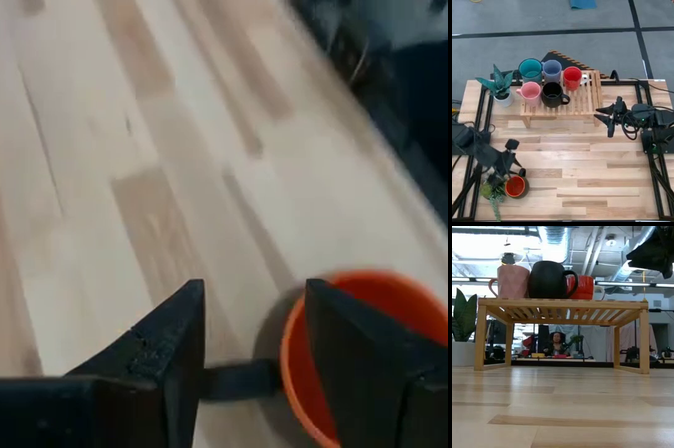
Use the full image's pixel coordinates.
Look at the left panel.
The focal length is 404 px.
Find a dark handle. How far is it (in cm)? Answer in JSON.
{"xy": [236, 378], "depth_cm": 28.1}
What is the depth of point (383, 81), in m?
0.376
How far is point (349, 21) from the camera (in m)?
0.389
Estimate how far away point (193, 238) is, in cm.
33.4
